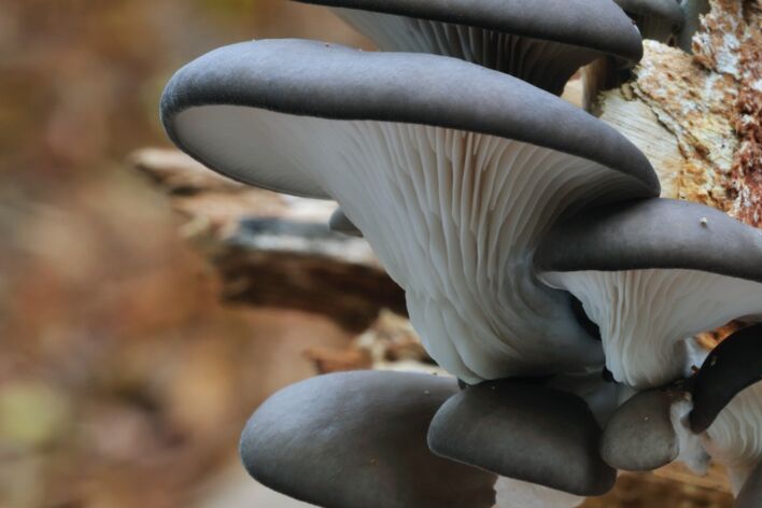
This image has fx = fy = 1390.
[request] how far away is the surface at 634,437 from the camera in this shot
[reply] About 27.4 centimetres.
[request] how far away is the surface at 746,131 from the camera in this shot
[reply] About 31.5 centimetres.
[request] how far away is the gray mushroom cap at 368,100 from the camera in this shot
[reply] About 23.9 centimetres.
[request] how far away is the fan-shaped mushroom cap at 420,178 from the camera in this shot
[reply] About 27.3 centimetres.
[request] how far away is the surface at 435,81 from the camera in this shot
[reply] About 24.3 centimetres.
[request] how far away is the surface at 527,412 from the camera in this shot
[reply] About 28.3 centimetres.
